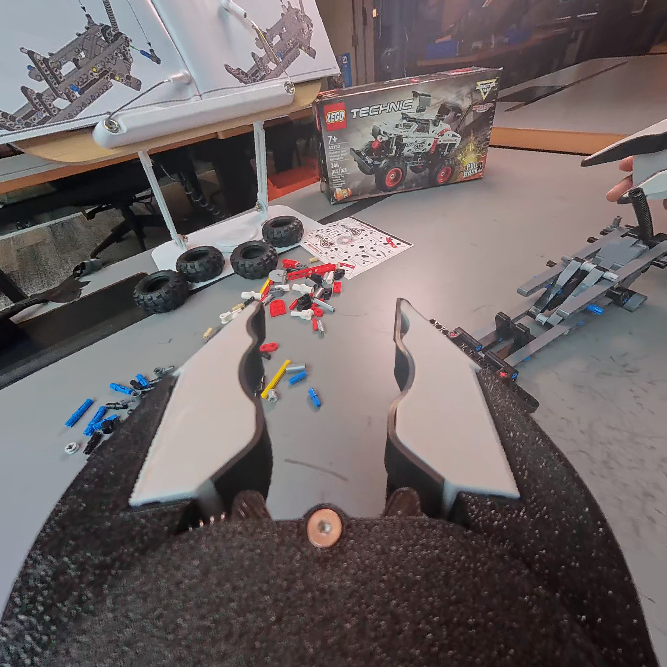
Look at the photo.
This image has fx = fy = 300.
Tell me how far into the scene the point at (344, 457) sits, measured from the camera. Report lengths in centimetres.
19.5 centimetres.
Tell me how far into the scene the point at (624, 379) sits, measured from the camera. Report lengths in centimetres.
20.8 centimetres.
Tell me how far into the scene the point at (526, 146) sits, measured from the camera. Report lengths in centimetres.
58.5 centimetres.
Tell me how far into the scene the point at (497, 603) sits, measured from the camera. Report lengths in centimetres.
4.3 centimetres.
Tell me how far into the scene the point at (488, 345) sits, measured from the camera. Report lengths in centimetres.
23.8 centimetres.
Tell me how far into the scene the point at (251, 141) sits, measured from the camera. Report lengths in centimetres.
185.7 centimetres.
